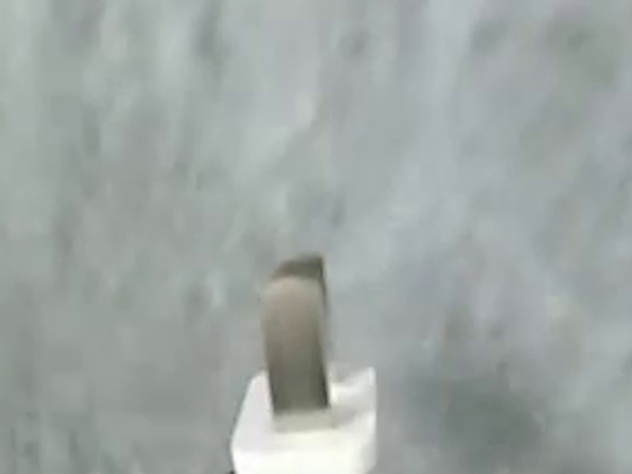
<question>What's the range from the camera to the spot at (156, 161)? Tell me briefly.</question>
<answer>Around 14.1 cm.</answer>
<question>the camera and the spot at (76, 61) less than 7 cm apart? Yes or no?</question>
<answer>No.</answer>
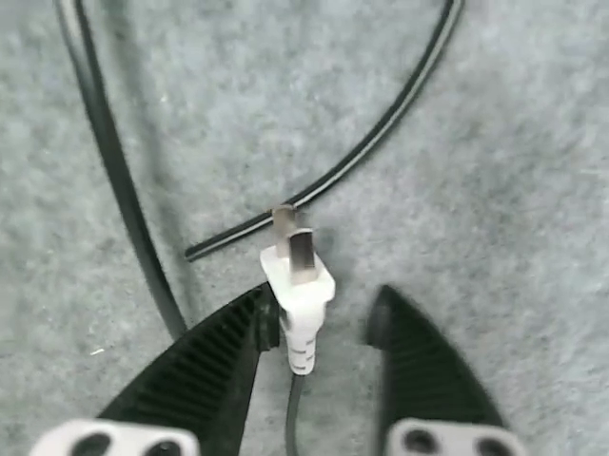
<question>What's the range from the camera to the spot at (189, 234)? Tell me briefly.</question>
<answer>Around 11.9 cm.</answer>
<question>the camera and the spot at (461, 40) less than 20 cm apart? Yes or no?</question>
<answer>Yes.</answer>
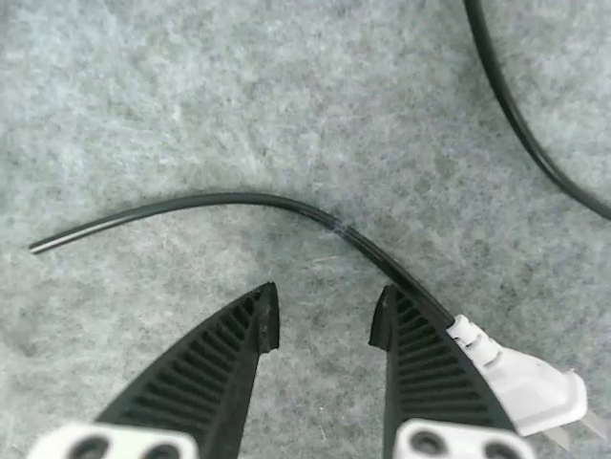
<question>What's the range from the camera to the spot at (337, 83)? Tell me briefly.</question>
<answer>Around 12.3 cm.</answer>
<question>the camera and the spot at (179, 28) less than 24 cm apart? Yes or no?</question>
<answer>Yes.</answer>
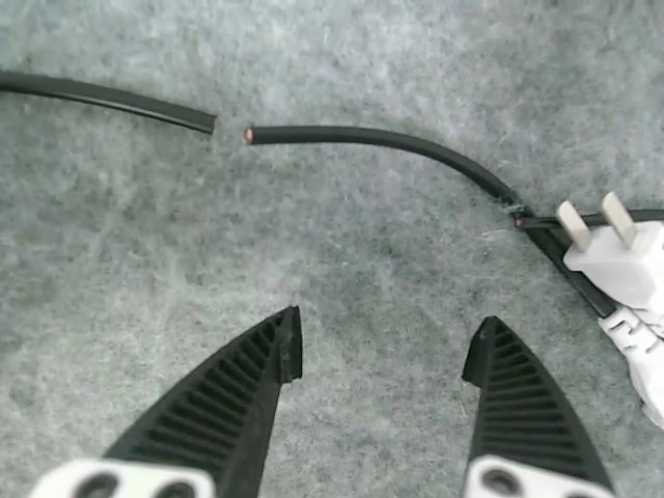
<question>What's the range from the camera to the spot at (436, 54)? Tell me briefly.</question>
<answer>Around 13.6 cm.</answer>
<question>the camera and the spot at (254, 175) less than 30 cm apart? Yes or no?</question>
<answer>Yes.</answer>
